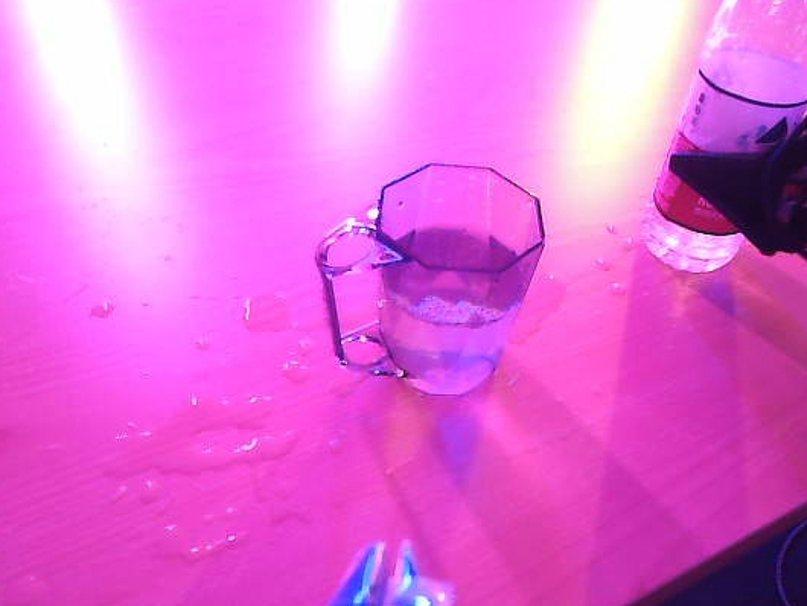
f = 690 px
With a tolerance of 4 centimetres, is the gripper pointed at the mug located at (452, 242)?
No
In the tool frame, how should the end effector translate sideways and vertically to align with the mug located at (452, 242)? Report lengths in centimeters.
Right by 0.4 centimetres, down by 7.5 centimetres
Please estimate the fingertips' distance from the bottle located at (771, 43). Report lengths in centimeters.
36.1 centimetres
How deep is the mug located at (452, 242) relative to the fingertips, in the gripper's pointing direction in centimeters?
27.5 centimetres
